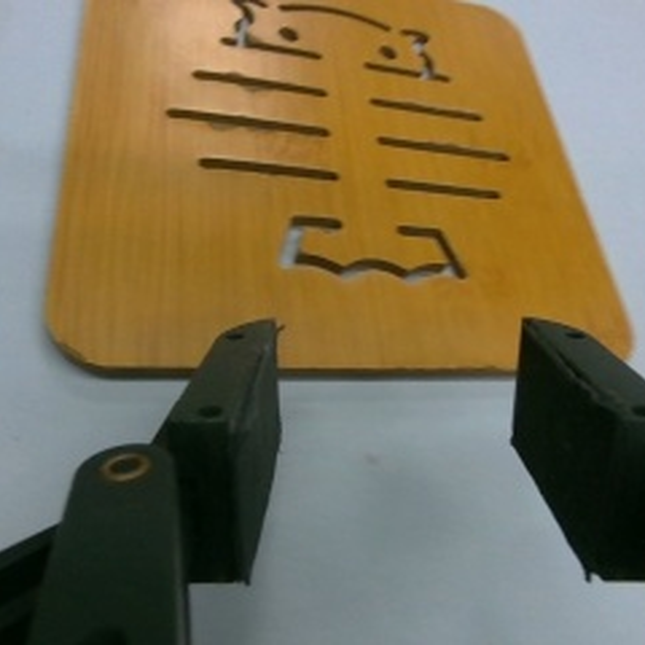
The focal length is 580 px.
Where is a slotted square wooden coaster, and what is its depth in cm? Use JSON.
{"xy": [318, 181], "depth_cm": 14.8}
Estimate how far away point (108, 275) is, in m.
0.120
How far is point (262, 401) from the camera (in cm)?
8.2
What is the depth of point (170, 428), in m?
0.068
